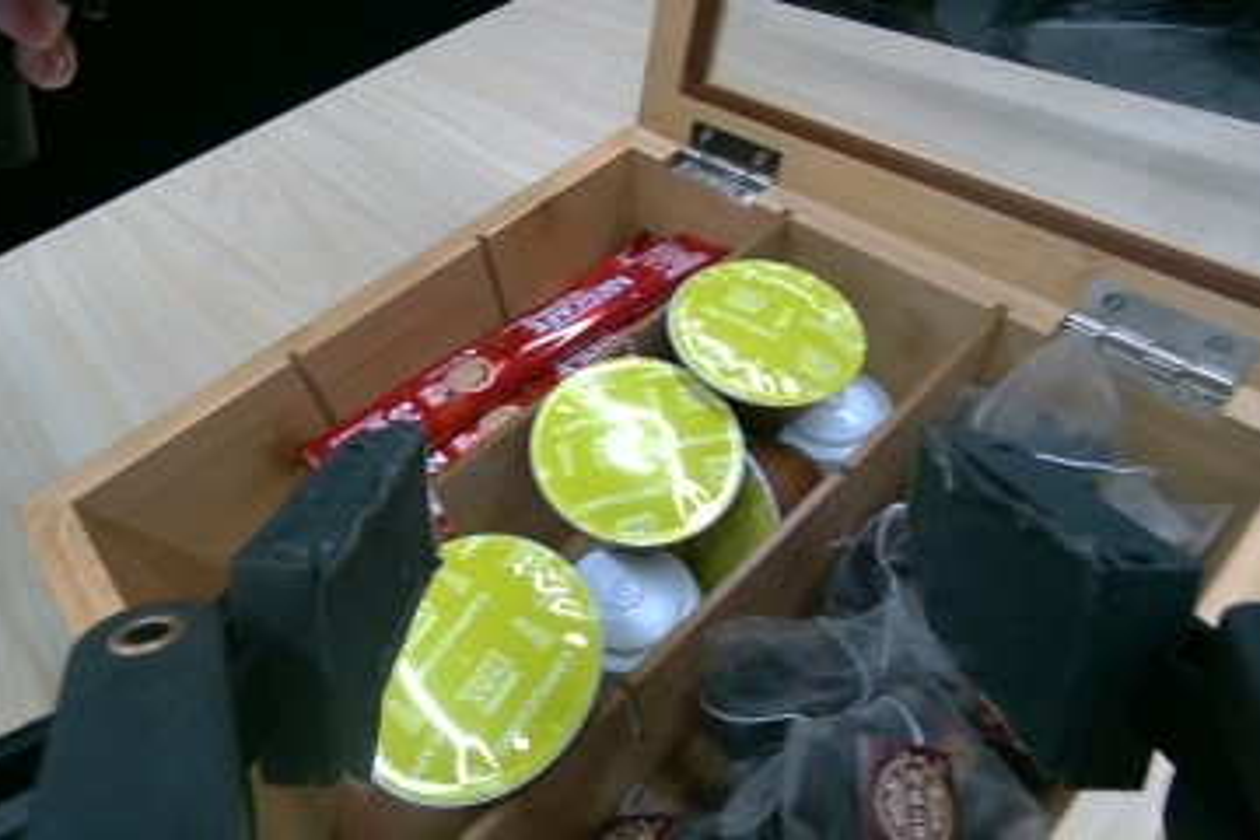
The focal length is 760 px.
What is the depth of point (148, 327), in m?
0.36
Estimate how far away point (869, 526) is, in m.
0.19
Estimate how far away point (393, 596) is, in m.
0.08
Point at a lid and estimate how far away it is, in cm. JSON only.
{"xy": [635, 435], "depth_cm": 19.0}
